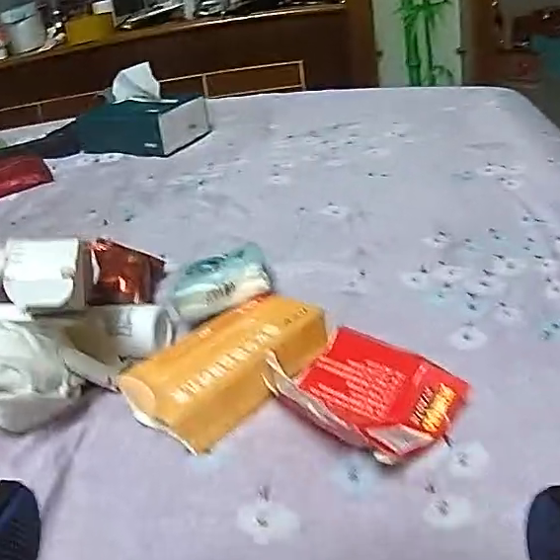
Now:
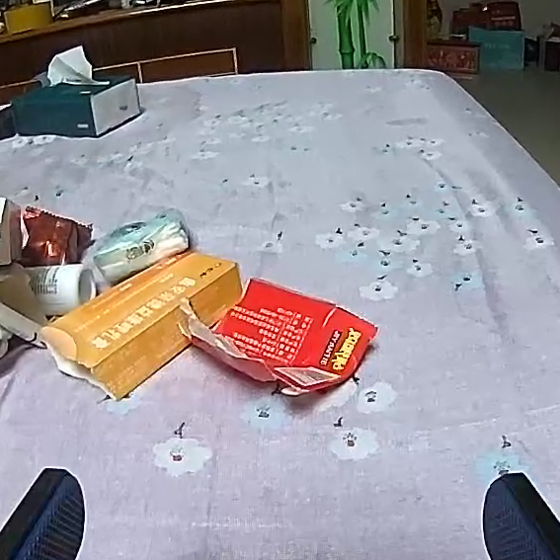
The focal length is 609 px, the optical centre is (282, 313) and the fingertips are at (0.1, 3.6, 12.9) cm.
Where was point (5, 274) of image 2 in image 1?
[78, 318]
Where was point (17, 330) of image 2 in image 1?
[90, 375]
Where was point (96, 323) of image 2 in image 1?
[176, 374]
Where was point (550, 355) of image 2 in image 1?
out of view
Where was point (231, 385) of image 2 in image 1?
[317, 442]
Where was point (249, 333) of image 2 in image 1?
[336, 385]
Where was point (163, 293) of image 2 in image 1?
[246, 342]
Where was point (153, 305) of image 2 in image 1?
[236, 356]
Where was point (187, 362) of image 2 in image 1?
[270, 416]
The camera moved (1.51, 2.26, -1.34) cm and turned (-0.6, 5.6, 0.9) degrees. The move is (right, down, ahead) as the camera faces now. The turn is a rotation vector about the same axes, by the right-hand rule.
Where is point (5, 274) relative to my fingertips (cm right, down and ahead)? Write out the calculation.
Same point in image 1: (78, 318)
Lens distortion: too large to triangulate
Depth by eye ≈ 30.5 cm
Right of the camera ≈ -15.0 cm
Down from the camera ≈ -2.2 cm
From the fingertips = (right, down, depth) - fingertips = (-15.0, -2.2, 30.5) - (0.1, 3.6, 12.9) = (-15.1, -5.8, 17.6) cm
Is that point where the fingertips would close? no
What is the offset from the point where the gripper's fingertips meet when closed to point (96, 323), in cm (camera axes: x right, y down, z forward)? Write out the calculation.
Same point in image 1: (176, 374)
Lens distortion: small
Without the rotation = (176, 374) rotated by (0.6, -5.6, -0.9) degrees = (115, 371)
Shift in y = 371 - 323 = 48 px
Pixels from centre = 371 - 313 = 58 px
Depth = (focal length · move down - pixels from centre · move ahead) / shift = (609 · 2.26 - 58 · (-1.34)) / 48 = (1376.34 - (-77.72)) / 48 = 1454.06 / 48 = 30.3 cm
Right of the camera ≈ -9.6 cm
Down from the camera ≈ 0.5 cm
From the fingertips = (right, down, depth) - fingertips = (-9.6, 0.5, 30.3) - (0.1, 3.6, 12.9) = (-9.7, -3.1, 17.4) cm
Is that point where the fingertips would close? no
